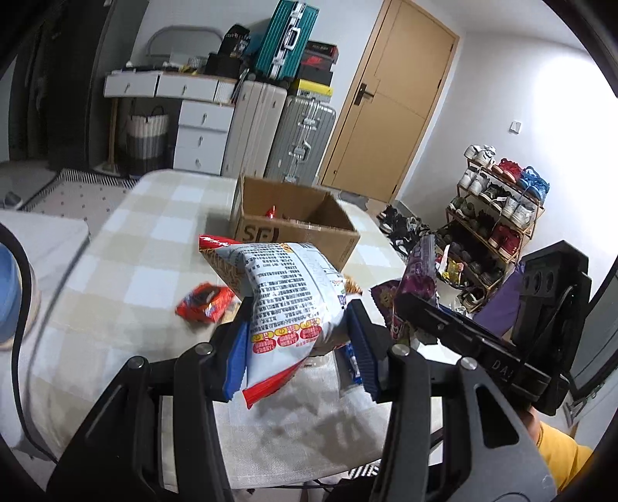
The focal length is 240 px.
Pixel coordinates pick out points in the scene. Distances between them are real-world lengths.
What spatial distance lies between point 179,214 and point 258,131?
1.466m

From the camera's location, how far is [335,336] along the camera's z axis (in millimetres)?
109

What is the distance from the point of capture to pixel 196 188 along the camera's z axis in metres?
0.697

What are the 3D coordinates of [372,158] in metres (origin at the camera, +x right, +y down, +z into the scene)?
(0.896, -1.098, 2.804)

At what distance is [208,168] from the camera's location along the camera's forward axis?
1867 millimetres

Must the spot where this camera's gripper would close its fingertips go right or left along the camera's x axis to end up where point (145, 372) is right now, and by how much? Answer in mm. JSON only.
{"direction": "left", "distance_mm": 50}

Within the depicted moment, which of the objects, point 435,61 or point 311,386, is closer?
point 311,386

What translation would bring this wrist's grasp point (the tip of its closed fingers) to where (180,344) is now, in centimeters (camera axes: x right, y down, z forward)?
(-17.9, 11.2, 17.0)

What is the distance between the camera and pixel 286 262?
12.2 centimetres

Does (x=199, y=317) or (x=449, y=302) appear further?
(x=449, y=302)

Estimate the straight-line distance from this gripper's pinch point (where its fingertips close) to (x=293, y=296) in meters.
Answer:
0.027

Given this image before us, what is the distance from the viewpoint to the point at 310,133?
1.818m

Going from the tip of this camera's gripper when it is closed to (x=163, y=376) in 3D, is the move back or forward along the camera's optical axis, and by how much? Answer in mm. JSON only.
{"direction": "back", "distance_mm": 71}

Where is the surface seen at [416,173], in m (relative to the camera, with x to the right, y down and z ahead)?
(1.668, -1.035, 3.088)

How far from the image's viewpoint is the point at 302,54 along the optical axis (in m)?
1.456

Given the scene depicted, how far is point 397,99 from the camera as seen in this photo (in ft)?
7.677

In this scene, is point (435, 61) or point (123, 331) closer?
point (123, 331)

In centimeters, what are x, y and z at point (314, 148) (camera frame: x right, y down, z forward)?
(11.1, -82.0, 190.6)

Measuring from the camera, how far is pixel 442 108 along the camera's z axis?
2.496m

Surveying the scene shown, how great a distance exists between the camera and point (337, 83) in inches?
80.87

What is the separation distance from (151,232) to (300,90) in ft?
5.858

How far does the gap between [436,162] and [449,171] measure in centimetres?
28.3

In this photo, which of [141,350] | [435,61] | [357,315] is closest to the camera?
[357,315]

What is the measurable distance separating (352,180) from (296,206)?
2.527 meters

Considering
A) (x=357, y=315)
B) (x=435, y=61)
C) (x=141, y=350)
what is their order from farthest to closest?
(x=435, y=61), (x=141, y=350), (x=357, y=315)

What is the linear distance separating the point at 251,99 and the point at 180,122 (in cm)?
59.3

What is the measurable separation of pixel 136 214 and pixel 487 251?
248.8 centimetres
